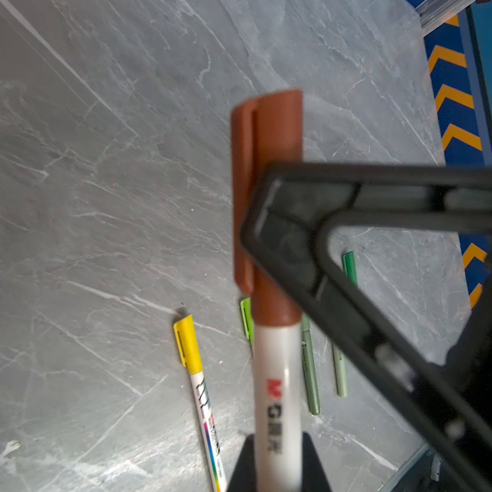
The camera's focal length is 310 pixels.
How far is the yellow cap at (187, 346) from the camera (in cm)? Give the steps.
True span: about 4.0 cm
Edges: (182, 319), (193, 374)
Span in the image = sqrt((193 - 182)^2 + (374 - 319)^2) = 56 px
Depth = focal length * true span / span in the image = 310 * 4.0 / 56 = 22.1 cm
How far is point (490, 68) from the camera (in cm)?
61.6
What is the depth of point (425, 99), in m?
0.60
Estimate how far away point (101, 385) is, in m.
0.21
